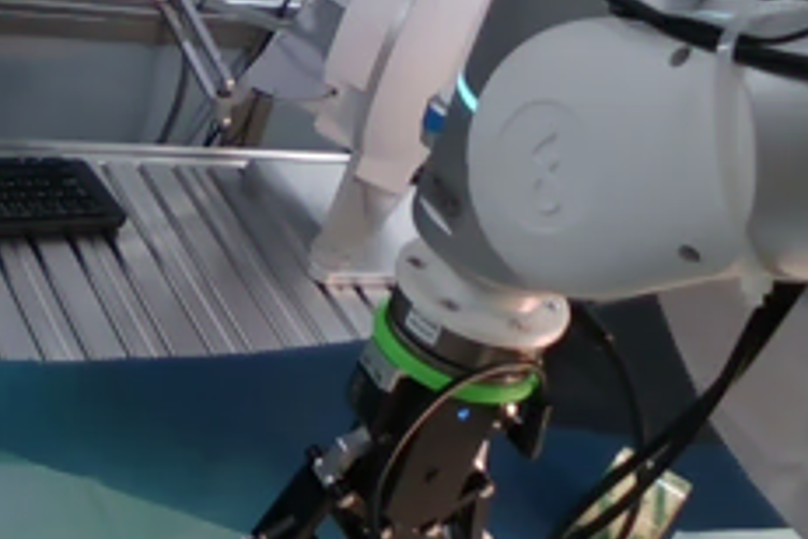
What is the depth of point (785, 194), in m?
0.487
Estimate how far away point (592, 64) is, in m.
0.534
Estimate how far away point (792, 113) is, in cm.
48.1
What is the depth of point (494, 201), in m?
0.573
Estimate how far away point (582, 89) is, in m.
0.536
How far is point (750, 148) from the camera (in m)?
0.493
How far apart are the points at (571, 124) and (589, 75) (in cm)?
1.7
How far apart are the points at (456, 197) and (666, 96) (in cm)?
22.4
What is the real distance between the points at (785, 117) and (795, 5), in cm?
14.4
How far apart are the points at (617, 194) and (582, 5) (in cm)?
15.2
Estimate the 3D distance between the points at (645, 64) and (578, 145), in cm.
3.5
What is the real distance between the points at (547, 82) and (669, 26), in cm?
4.4
